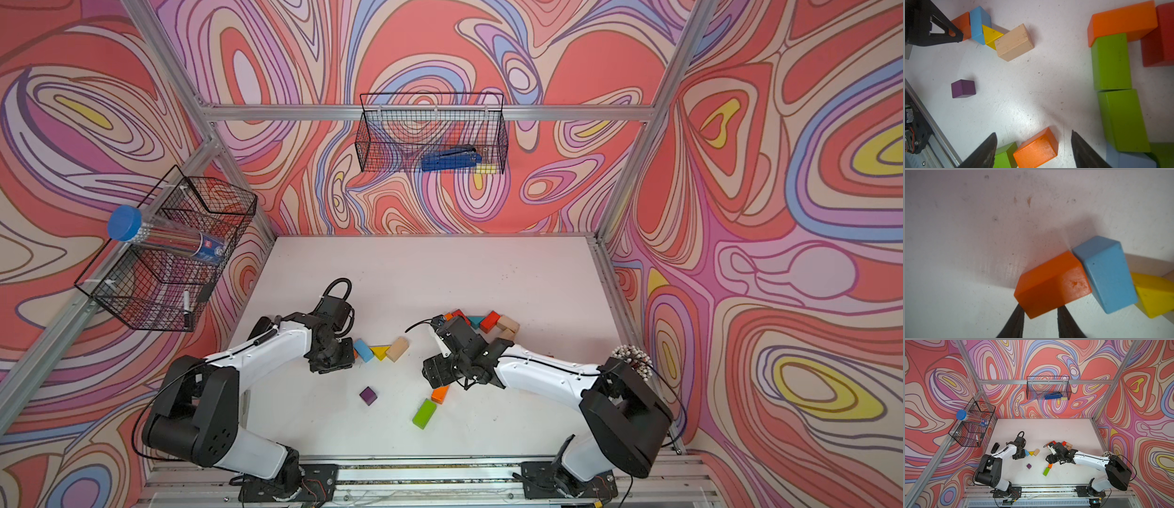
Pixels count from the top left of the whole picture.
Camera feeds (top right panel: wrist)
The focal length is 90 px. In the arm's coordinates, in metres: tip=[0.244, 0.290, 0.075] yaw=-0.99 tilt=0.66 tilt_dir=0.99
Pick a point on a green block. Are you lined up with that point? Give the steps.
Green block: at (1003, 155)
Where the gripper would land if lowered straight down: (1047, 121)
Error right in the image ≈ -0.063 m
Error up in the image ≈ -0.046 m
Image right, in the arm's axes = (cos(yaw), sin(yaw)) = (cos(-0.99), sin(-0.99)) = (0.549, -0.836)
Image up, in the arm's axes = (-sin(yaw), cos(yaw)) = (0.836, 0.549)
Move = error right · image right + error up · image up = -0.063 · (0.549, -0.836) + (-0.046) · (0.836, 0.549) = (-0.073, 0.027) m
New position = tip + move = (0.244, 0.290) + (-0.073, 0.027) = (0.171, 0.317) m
Distance to move = √((-0.073)² + 0.027²) = 0.078 m
Lined up (within 0.02 m)? 0.078 ≥ 0.02, so no
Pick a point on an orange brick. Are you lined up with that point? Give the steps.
Orange brick: at (1122, 20)
Where the gripper would land if lowered straight down: (1047, 121)
Error right in the image ≈ 0.096 m
Error up in the image ≈ 0.123 m
Image right, in the arm's axes = (cos(yaw), sin(yaw)) = (cos(-0.99), sin(-0.99)) = (0.549, -0.836)
Image up, in the arm's axes = (-sin(yaw), cos(yaw)) = (0.836, 0.549)
Move = error right · image right + error up · image up = 0.096 · (0.549, -0.836) + 0.123 · (0.836, 0.549) = (0.156, -0.013) m
New position = tip + move = (0.244, 0.290) + (0.156, -0.013) = (0.400, 0.277) m
Distance to move = √(0.156² + (-0.013)²) = 0.157 m
Lined up (within 0.02 m)? 0.157 ≥ 0.02, so no
